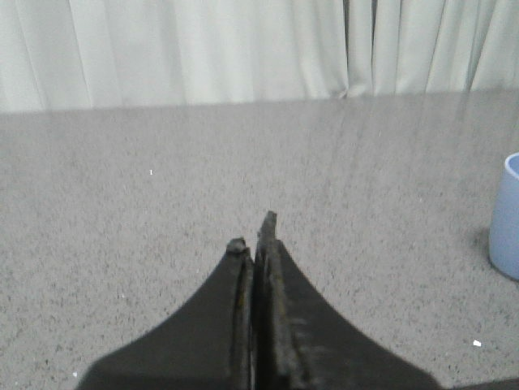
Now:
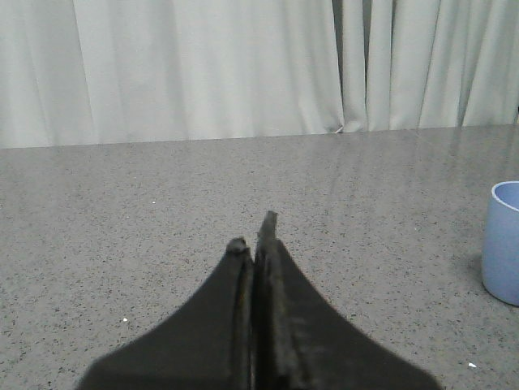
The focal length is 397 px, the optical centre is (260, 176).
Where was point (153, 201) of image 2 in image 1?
[151, 170]
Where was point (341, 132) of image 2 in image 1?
[345, 96]
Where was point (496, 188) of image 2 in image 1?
[511, 160]
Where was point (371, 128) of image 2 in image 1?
[376, 92]
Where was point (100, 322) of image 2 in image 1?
[97, 298]
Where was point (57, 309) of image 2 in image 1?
[53, 285]
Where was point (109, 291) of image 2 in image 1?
[107, 265]
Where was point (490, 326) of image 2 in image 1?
[496, 303]
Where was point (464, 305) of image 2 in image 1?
[469, 281]
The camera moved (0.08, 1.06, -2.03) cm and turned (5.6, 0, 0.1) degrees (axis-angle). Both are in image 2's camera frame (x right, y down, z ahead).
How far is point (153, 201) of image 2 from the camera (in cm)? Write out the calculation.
Match in image 1: (151, 170)
Lens distortion: small
Without the rotation = (151, 170) rotated by (-5.6, 0, -0.1) degrees = (151, 209)
Disparity in y = 209 - 201 = 8 px, too small to triangulate
Depth ~ 59.4 cm
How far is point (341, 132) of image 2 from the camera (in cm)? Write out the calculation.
Match in image 1: (345, 96)
Lens distortion: small
Without the rotation = (345, 96) rotated by (-5.6, 0, -0.1) degrees = (344, 136)
Disparity in y = 136 - 132 = 4 px, too small to triangulate
Depth ~ 88.7 cm
